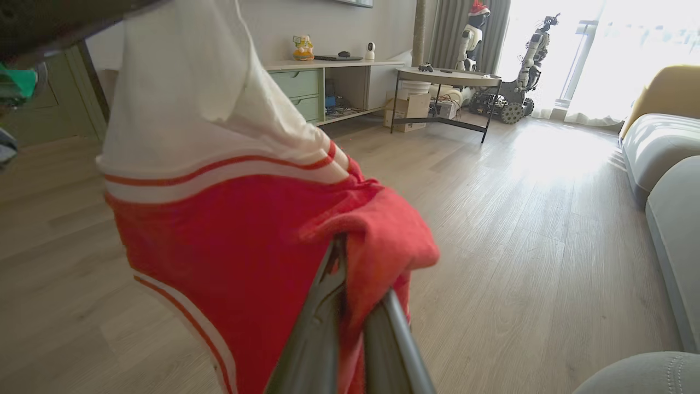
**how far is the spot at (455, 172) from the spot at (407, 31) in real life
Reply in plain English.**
Best guess: 6.7 ft.

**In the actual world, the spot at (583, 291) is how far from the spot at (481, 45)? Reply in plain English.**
approx 11.0 ft

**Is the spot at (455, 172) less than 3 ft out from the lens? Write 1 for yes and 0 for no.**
0

